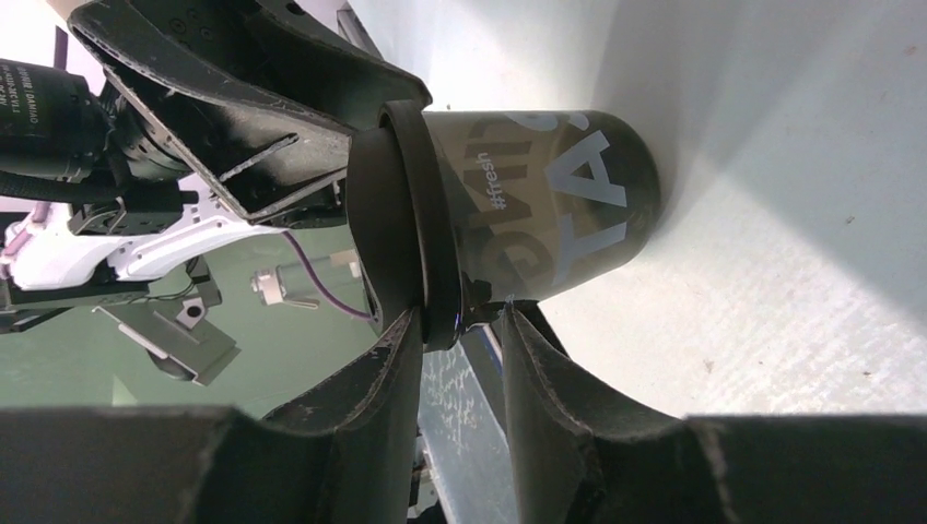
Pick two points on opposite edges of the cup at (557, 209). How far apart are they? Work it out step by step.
Actual size ≈ 6.6 cm
Edges: (533, 111), (576, 285)
Size in pixels = √((576 - 533)² + (285 - 111)²) = 179 px
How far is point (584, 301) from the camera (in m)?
0.251
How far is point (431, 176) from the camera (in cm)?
13.6
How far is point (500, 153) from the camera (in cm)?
15.1
